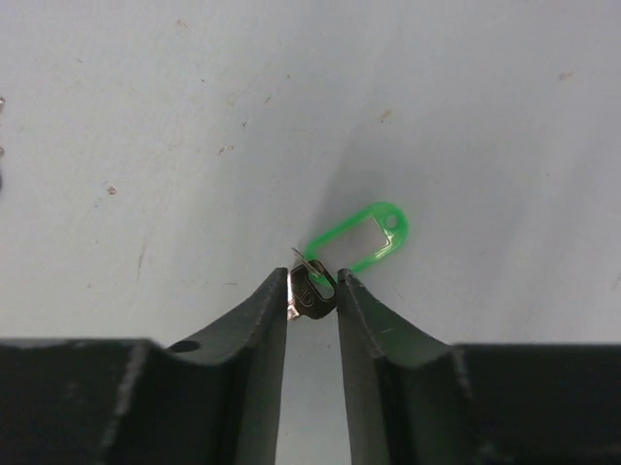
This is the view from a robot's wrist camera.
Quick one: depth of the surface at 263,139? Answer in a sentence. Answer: The z-distance from the camera to the surface at 263,139 is 6.9 inches.
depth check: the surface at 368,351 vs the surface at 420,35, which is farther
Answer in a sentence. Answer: Measured from the camera, the farther of the surface at 368,351 and the surface at 420,35 is the surface at 420,35.
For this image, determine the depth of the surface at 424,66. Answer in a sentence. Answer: The image puts the surface at 424,66 at a depth of 6.7 inches.
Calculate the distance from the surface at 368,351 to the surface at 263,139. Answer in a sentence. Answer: A straight line from the surface at 368,351 to the surface at 263,139 would be 5.0 inches long.
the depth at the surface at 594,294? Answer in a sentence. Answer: The distance between the camera and the surface at 594,294 comes out to 6.2 inches.
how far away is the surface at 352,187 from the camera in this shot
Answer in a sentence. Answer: The image puts the surface at 352,187 at a depth of 6.7 inches.
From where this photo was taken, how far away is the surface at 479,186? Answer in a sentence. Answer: Looking through the camera, the surface at 479,186 is about 6.5 inches away.
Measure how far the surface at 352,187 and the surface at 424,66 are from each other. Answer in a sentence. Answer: The estimated distance from the surface at 424,66 to the surface at 352,187 is 2.5 inches.
